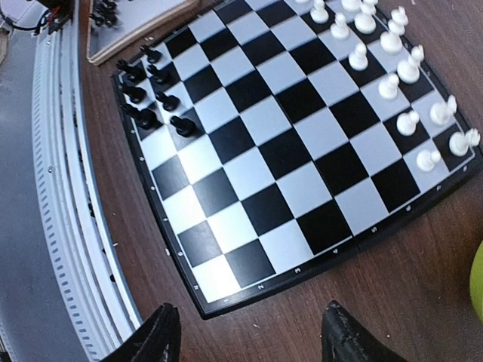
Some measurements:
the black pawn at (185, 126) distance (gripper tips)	6.4 inches
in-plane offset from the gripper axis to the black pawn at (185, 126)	2.1 inches left, 1.7 inches up
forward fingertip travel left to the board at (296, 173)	4.5 inches
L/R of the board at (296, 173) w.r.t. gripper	Right
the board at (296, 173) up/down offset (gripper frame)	0.6 inches up
